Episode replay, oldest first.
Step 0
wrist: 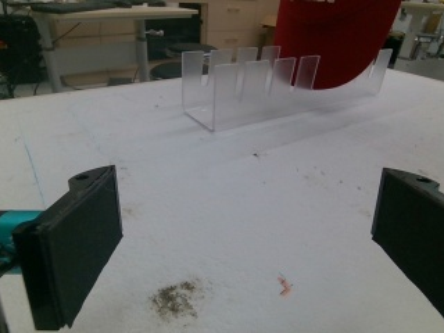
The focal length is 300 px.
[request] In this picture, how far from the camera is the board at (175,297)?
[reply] 14.8 cm
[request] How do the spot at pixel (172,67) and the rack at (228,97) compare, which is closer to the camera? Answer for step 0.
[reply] the rack at (228,97)
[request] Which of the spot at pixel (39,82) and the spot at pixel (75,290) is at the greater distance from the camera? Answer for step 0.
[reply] the spot at pixel (39,82)
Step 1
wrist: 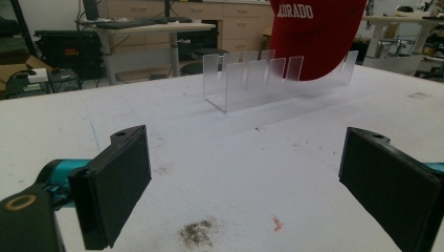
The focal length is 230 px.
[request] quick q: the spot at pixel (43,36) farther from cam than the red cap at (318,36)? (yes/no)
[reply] yes
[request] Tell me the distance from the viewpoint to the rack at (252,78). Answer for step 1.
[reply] 31.9 cm
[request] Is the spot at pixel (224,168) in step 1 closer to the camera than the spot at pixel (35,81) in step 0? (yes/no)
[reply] yes
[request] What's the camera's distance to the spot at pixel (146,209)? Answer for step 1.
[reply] 16.9 cm
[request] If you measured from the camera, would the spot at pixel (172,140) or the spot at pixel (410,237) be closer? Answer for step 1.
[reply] the spot at pixel (410,237)
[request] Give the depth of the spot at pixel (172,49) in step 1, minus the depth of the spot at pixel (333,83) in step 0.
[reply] 161.7 cm
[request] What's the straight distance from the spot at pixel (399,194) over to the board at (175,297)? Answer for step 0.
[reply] 11.1 cm
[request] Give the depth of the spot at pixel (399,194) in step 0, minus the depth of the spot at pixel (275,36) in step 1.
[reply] -30.1 cm
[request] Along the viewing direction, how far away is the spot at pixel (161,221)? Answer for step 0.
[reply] 19.5 cm
